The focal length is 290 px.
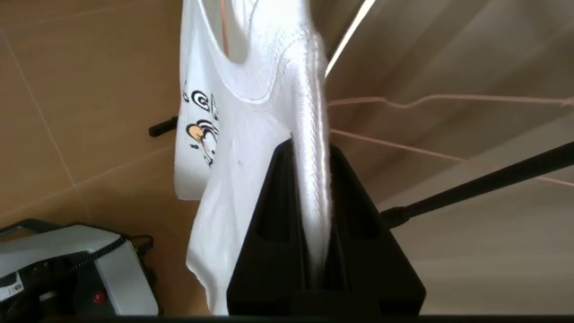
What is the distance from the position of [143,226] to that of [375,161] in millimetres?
858

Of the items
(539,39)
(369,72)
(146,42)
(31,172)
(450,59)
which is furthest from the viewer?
(146,42)

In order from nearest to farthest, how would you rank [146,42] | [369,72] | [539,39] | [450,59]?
[539,39], [450,59], [369,72], [146,42]

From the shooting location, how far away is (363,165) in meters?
0.947

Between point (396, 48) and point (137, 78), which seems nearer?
point (396, 48)

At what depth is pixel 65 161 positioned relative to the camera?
3.513 ft

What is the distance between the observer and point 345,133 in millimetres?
929

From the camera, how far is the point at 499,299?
774 mm

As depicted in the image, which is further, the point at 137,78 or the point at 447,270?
the point at 137,78

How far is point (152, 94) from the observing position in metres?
1.256

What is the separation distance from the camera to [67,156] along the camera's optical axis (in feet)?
3.546

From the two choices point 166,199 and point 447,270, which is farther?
point 166,199

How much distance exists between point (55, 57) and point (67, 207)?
64.2 cm

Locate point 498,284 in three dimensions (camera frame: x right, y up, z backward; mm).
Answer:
(563, -327, -752)

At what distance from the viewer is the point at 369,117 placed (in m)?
0.813

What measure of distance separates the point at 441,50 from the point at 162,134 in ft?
3.443

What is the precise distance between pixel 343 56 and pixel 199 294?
3.074ft

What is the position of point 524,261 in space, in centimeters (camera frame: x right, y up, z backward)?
(55.2, -23.2, -65.7)

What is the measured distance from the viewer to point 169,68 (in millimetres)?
1321

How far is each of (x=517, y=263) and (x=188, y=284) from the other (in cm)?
98.9

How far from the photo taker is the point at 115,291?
799mm

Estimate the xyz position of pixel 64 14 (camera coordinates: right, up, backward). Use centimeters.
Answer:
(-97.0, 64.2, -126.1)

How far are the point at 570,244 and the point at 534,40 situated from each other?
40.6 centimetres
